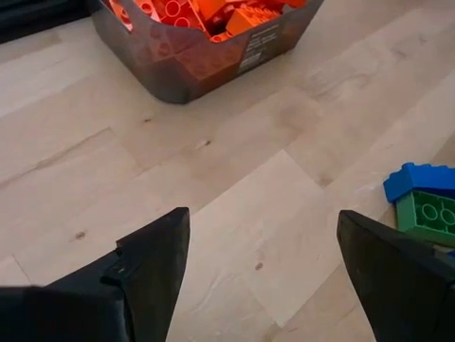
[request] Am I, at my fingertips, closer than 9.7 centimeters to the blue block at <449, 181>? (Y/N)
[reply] N
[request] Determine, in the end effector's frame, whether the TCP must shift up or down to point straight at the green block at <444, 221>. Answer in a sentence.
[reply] In the gripper's own frame, the vertical direction toward the green block at <444, 221> is down.
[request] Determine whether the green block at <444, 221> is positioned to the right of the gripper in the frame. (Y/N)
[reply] Y
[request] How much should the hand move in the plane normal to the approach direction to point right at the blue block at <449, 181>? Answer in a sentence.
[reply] Aligning the claw with the blue block at <449, 181> in gripper coordinates takes 16.0 centimeters right and 3.3 centimeters down.
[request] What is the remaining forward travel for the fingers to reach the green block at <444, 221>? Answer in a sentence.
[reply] The green block at <444, 221> lies ahead of the gripper tips, along the gripper axis, by 11.6 centimeters.
